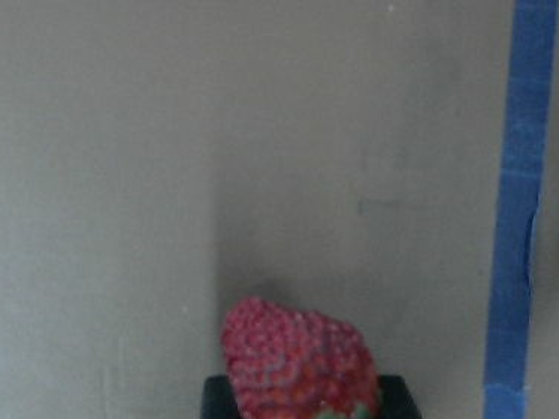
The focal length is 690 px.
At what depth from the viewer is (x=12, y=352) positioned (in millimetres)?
159

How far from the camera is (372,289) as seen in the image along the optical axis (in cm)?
16.3

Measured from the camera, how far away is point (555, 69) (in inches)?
6.18

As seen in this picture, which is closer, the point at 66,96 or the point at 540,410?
the point at 66,96

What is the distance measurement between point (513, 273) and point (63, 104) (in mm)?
110

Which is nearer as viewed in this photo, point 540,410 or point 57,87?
point 57,87

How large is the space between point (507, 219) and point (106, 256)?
3.63 inches

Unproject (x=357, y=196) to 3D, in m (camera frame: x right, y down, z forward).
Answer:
(0.018, -0.003, 0.159)

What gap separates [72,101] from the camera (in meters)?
0.150

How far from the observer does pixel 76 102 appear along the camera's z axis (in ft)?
0.491

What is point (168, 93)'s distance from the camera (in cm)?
15.1

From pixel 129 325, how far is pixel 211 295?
0.020 metres

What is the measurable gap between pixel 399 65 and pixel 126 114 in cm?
6.2

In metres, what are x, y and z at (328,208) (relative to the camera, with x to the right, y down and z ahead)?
(0.011, 0.000, 0.159)

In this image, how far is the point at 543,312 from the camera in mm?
168

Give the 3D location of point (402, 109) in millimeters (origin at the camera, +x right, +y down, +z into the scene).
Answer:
(28, -22, 156)

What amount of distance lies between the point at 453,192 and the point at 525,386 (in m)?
0.051

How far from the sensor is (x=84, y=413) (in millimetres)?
163

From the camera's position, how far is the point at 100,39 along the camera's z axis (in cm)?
14.8

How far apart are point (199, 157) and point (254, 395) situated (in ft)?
0.171
